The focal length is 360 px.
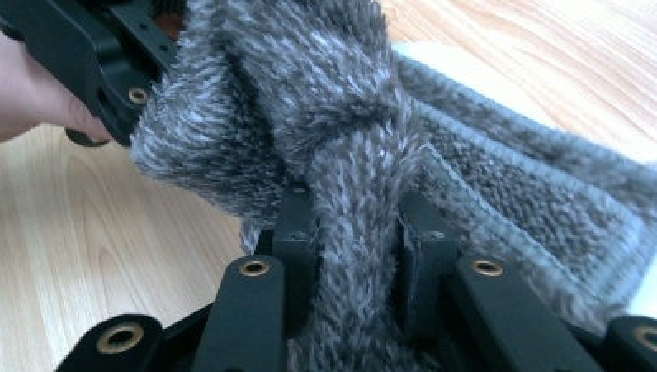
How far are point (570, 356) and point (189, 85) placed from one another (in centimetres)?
9.0

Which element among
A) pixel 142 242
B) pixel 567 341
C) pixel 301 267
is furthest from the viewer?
pixel 142 242

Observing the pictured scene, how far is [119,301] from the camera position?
21.5 centimetres

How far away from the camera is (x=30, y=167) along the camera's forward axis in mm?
267

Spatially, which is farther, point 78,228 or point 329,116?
point 78,228

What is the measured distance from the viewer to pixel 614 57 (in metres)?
0.265

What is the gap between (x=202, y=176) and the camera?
0.302 ft

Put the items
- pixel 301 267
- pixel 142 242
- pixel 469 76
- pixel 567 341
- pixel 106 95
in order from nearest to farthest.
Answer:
1. pixel 567 341
2. pixel 301 267
3. pixel 106 95
4. pixel 142 242
5. pixel 469 76

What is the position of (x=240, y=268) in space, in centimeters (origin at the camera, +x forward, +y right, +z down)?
(6.9, -1.7, 1.6)

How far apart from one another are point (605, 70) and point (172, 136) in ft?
0.988

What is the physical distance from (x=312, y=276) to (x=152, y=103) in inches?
2.28

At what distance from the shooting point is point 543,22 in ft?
0.941

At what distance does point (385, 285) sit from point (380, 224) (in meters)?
0.014

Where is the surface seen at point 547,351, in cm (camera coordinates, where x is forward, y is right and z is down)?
(5.1, 3.1, 2.3)

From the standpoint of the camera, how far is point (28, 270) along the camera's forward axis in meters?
0.229

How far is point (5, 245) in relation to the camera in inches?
9.41

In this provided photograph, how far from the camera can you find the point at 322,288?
0.078m

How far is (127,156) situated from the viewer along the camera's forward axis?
0.263 m

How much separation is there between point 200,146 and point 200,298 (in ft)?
0.503

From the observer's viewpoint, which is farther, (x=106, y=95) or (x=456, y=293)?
(x=106, y=95)

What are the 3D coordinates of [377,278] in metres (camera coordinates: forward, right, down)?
(0.079, 0.011, 0.020)

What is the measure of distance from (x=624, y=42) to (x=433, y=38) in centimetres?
13.7
